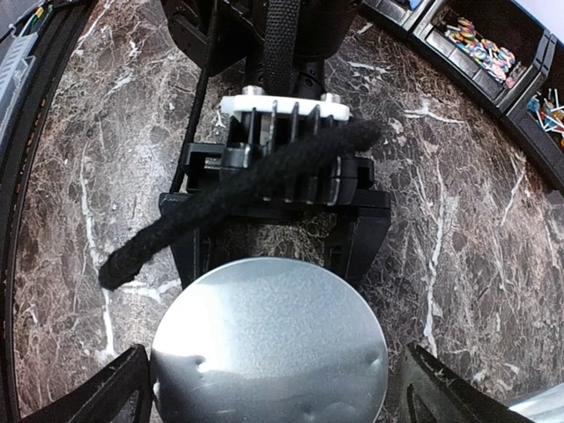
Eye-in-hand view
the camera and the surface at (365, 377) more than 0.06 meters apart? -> Yes
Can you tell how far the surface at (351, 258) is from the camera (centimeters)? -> About 14.7 centimeters.
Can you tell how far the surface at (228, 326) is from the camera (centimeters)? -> It's 9.8 centimeters away.
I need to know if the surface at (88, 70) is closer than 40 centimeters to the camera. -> Yes
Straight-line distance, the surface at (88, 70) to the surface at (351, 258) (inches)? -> 11.9 inches
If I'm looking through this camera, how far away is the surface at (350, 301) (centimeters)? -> Depth: 10.3 centimeters.
